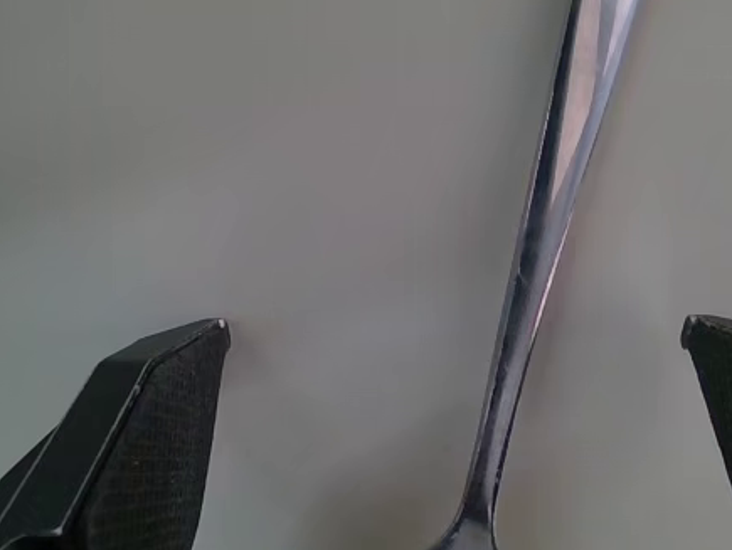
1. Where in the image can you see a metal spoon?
<537, 269>
